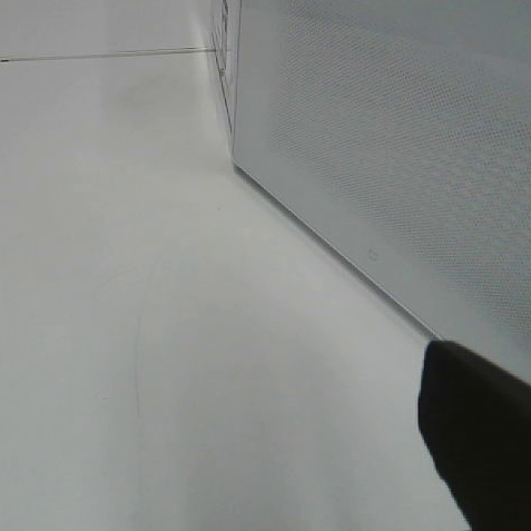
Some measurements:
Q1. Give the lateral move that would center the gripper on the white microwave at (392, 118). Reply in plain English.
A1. Taken left-right from the claw, the white microwave at (392, 118) is located 5.2 in to the right.

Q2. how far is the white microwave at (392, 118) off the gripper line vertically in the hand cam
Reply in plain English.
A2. In the end effector's frame, the white microwave at (392, 118)'s up/down displacement from the approach line is 0.7 in up.

